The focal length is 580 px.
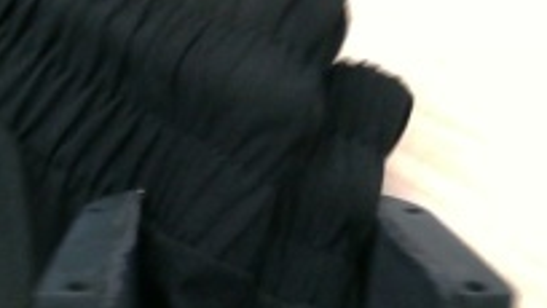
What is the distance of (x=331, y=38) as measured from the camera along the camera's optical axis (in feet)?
0.397

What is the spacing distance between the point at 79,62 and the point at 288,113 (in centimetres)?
5.4

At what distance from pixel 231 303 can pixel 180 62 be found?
49mm

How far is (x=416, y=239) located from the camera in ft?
0.282

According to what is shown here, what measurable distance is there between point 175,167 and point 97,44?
3.8 cm

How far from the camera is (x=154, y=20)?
0.128 meters

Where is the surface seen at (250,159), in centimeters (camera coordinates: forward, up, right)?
(10.6, -0.1, -0.4)

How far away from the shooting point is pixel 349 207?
0.331 feet

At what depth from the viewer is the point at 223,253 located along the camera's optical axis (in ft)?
0.318

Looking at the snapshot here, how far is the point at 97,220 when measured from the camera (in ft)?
0.288

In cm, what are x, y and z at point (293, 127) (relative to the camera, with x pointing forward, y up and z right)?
(10.5, 0.5, 0.3)

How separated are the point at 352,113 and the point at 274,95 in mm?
23

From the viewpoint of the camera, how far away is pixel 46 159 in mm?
120

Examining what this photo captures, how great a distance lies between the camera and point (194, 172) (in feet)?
0.359

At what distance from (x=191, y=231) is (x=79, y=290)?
3.5 centimetres

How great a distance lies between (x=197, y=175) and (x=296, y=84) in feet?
0.080

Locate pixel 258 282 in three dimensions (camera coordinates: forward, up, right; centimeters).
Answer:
(9.8, -2.2, -0.3)

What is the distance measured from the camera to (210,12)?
0.126m
